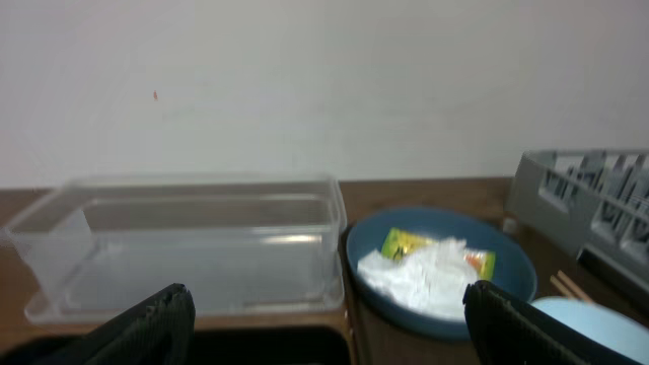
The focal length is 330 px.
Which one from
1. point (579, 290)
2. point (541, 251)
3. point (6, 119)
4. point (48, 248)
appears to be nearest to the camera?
point (48, 248)

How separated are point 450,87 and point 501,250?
332 mm

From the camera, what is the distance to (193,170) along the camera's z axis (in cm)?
61.7

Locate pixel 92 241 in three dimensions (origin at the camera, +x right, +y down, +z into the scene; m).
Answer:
(-0.217, 0.054, 0.303)

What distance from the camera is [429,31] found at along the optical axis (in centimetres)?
55.8

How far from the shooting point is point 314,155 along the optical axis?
62.9 centimetres

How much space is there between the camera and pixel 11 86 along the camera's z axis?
0.527 m

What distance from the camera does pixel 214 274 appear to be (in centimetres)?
33.8

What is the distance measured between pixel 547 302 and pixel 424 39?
17.39 inches

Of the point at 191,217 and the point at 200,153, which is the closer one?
the point at 191,217

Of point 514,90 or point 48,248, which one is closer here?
point 48,248

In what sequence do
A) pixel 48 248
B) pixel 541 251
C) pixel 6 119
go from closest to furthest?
1. pixel 48 248
2. pixel 541 251
3. pixel 6 119

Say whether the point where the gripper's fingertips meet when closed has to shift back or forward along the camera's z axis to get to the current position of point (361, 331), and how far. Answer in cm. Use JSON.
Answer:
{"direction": "forward", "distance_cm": 23.2}

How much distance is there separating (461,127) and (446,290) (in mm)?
389

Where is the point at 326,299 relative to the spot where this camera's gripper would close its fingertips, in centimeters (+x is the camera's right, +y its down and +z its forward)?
(0.0, 9.5, 27.0)

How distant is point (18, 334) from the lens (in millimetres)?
319

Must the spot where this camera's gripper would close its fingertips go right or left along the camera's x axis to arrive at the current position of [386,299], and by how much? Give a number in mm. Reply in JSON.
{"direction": "right", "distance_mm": 59}

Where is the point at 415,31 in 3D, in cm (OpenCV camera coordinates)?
(15.0, -25.7, 55.6)

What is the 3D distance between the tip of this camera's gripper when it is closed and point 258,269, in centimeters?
25.8

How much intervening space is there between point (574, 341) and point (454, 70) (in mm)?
607

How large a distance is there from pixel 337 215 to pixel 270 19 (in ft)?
1.191

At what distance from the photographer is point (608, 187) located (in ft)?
1.861

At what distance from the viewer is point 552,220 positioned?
466mm

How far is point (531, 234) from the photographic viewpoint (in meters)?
0.487

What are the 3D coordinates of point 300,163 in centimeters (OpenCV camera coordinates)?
(-5.0, -3.8, 63.3)

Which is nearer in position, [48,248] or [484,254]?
[48,248]

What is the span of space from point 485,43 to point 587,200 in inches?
12.51
